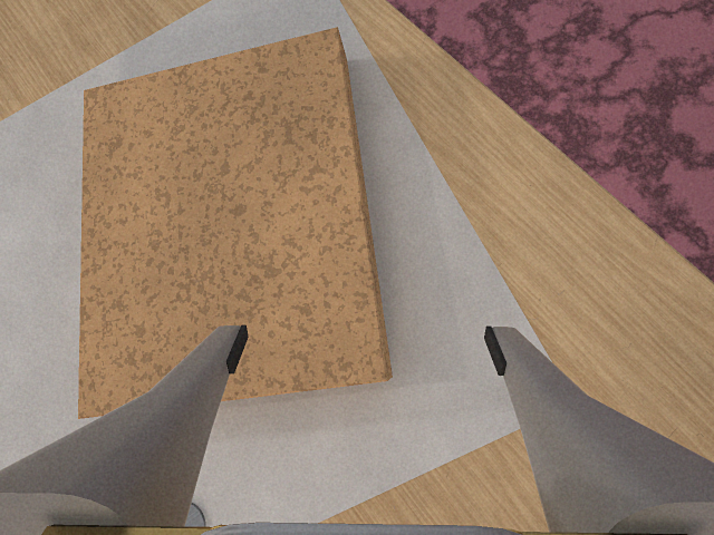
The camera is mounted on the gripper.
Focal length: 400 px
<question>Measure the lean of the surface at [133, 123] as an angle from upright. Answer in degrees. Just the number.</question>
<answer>90</answer>
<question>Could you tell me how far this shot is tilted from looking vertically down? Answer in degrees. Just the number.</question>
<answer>15</answer>
